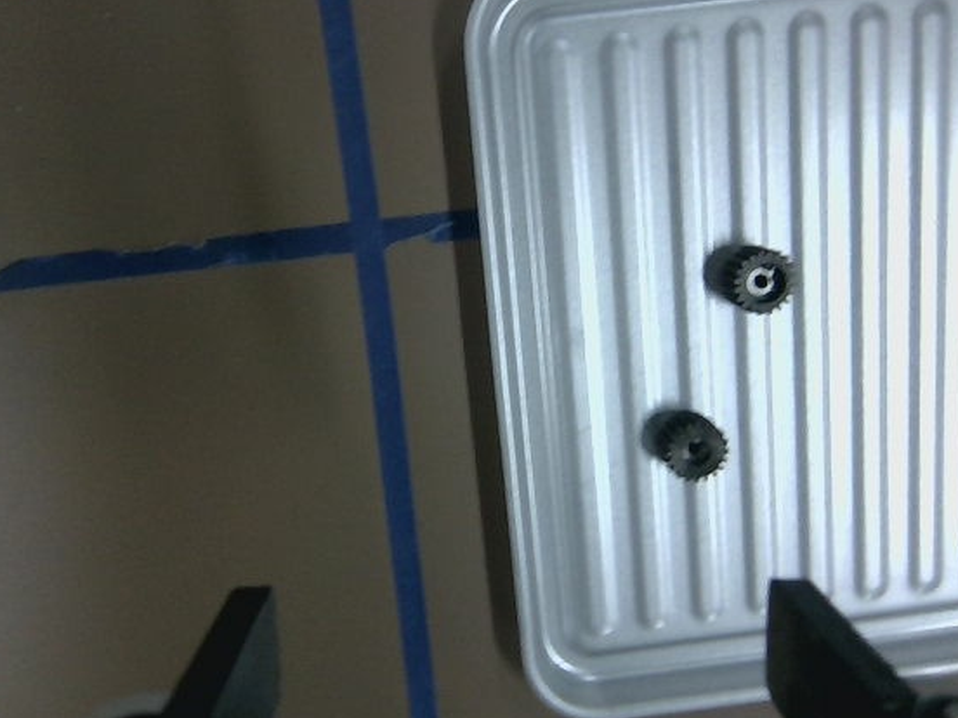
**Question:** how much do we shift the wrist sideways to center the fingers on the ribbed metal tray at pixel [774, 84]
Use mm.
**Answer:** right: 90 millimeters

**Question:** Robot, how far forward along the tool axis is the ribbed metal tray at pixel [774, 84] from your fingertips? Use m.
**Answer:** 0.114 meters

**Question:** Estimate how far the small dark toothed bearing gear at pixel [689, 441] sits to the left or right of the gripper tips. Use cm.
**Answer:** right: 6.6 centimeters

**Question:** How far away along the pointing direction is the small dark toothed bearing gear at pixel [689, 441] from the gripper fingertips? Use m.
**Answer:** 0.111 meters

